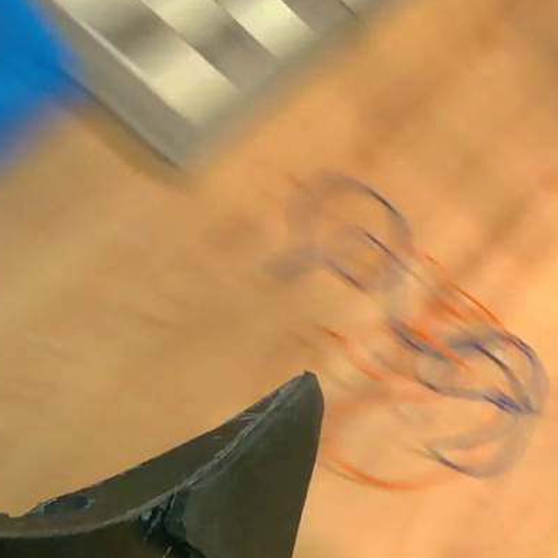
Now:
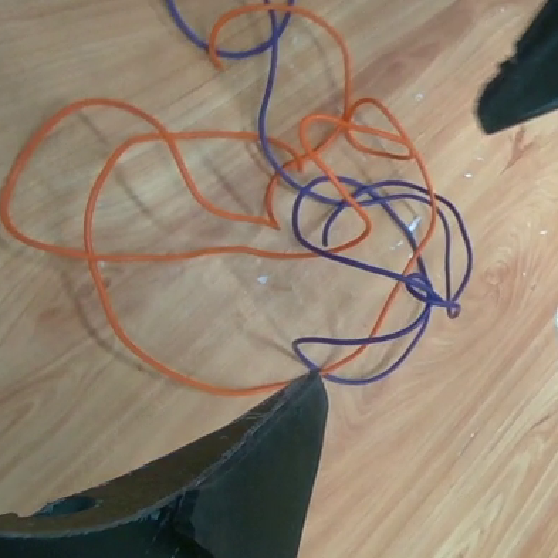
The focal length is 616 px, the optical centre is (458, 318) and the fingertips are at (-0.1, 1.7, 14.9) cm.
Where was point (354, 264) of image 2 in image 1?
[467, 396]
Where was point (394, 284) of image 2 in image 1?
[497, 406]
